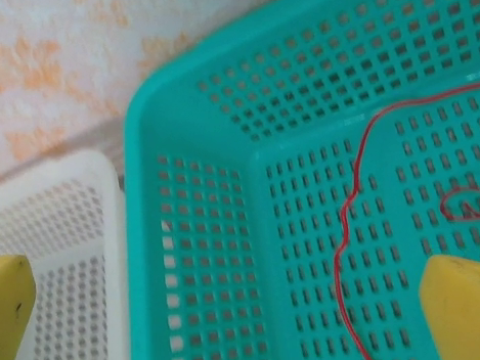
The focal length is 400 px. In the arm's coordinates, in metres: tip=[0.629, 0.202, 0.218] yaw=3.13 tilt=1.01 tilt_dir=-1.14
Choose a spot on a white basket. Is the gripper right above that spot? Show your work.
White basket: pixel (58, 214)
Spot straight below the gripper: (402, 289)
Offset right in the image: about -0.249 m
Offset up in the image: about 0.060 m
Image right, in the arm's axes = (cos(yaw), sin(yaw)) = (cos(3.13), sin(3.13)) = (-1.000, 0.012)
Image up, in the arm's axes = (-sin(yaw), cos(yaw)) = (-0.012, -1.000)
Move = offset right * image right + offset up * image up = -0.249 * (-1.000, 0.012) + 0.060 * (-0.012, -1.000) = (0.248, -0.063) m
New position = tip + move = (0.629, 0.202) + (0.248, -0.063) = (0.877, 0.139) m
Length of the move = sqrt(0.248^2 + (-0.063)^2) = 0.256 m
Lined up (within 0.02 m)? 0.256 >= 0.02, so no
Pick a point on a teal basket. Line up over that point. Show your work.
Teal basket: pixel (245, 130)
Spot straight below the gripper: (402, 289)
Offset right in the image: about -0.086 m
Offset up in the image: about 0.111 m
Image right, in the arm's axes = (cos(yaw), sin(yaw)) = (cos(3.13), sin(3.13)) = (-1.000, 0.012)
Image up, in the arm's axes = (-sin(yaw), cos(yaw)) = (-0.012, -1.000)
Move = offset right * image right + offset up * image up = -0.086 * (-1.000, 0.012) + 0.111 * (-0.012, -1.000) = (0.085, -0.112) m
New position = tip + move = (0.629, 0.202) + (0.085, -0.112) = (0.714, 0.090) m
Length of the move = sqrt(0.085^2 + (-0.112)^2) = 0.141 m
Lined up before the move (within 0.02 m)? 0.141 >= 0.02, so no
